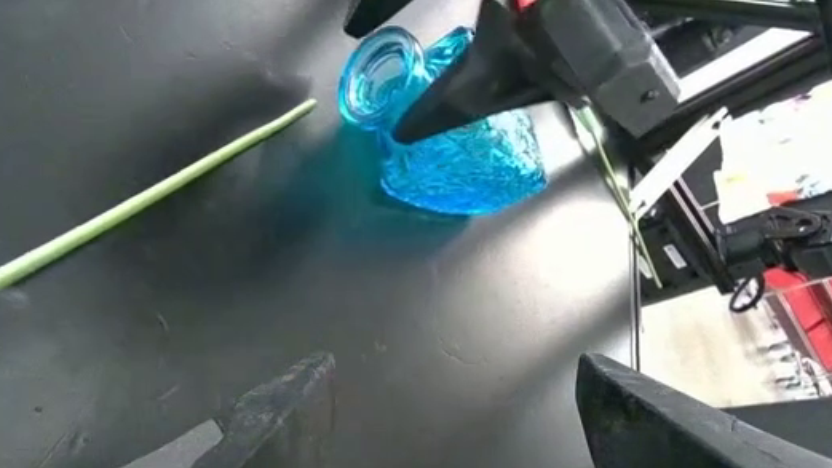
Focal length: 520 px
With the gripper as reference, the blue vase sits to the right.
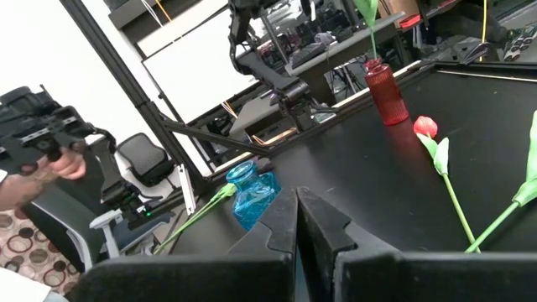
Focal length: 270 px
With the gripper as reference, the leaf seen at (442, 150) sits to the right.
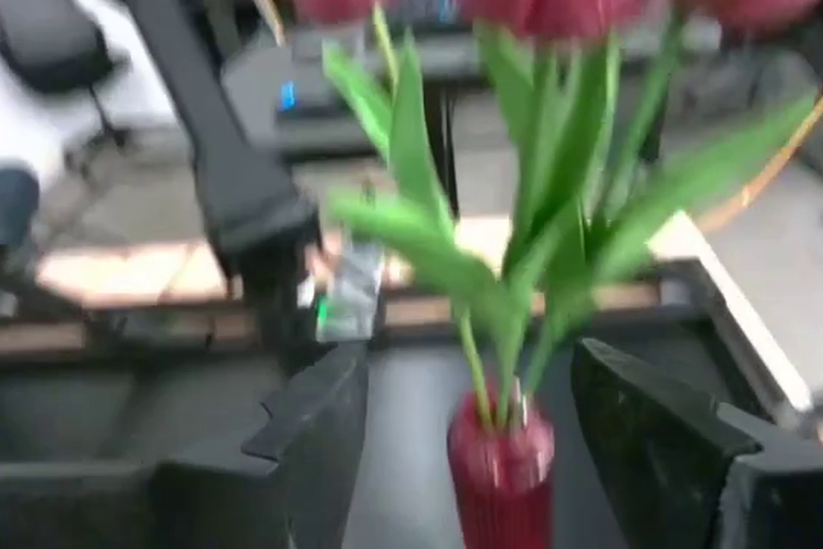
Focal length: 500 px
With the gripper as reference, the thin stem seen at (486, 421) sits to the right.
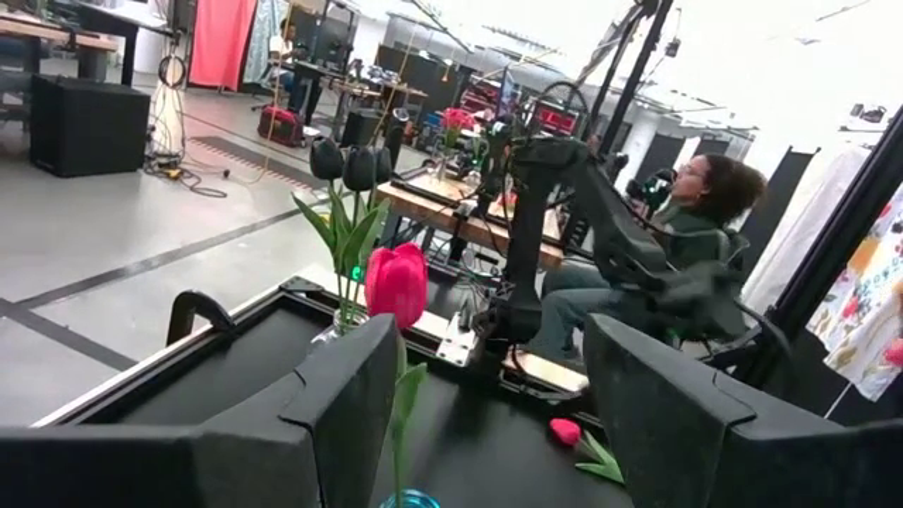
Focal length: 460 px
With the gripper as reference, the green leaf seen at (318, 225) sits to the left.
